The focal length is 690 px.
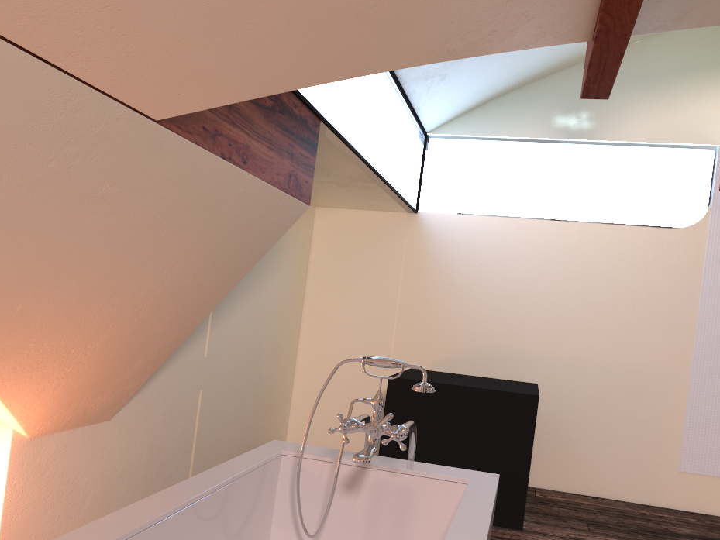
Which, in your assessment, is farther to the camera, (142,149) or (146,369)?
(146,369)

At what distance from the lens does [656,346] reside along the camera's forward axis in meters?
4.72

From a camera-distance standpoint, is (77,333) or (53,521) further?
(53,521)

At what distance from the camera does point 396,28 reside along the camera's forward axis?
1.73 meters

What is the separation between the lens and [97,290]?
206 centimetres

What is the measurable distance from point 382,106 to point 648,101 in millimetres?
2114

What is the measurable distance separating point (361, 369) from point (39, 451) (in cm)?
291

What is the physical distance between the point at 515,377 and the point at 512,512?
1286mm

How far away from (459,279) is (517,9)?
333 centimetres

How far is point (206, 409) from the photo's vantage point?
12.8 feet

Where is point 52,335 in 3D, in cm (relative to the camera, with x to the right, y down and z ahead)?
(-93, 20, 206)

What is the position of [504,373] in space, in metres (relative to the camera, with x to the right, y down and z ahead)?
(1.05, 0.76, 4.95)

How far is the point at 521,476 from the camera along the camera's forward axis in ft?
12.5

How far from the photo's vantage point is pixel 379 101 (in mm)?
3958

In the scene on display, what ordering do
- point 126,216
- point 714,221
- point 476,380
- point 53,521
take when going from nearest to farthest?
1. point 126,216
2. point 53,521
3. point 476,380
4. point 714,221

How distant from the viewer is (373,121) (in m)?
3.87

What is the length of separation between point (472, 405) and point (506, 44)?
2359 mm

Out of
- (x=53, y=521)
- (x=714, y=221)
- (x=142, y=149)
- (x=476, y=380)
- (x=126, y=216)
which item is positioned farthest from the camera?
(x=714, y=221)

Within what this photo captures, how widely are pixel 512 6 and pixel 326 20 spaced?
0.55m

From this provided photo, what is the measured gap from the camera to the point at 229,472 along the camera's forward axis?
76.2 inches

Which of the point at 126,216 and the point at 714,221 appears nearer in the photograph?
the point at 126,216

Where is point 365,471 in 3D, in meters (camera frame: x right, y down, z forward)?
(0.02, 0.66, 2.21)

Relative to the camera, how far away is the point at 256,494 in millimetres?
2078
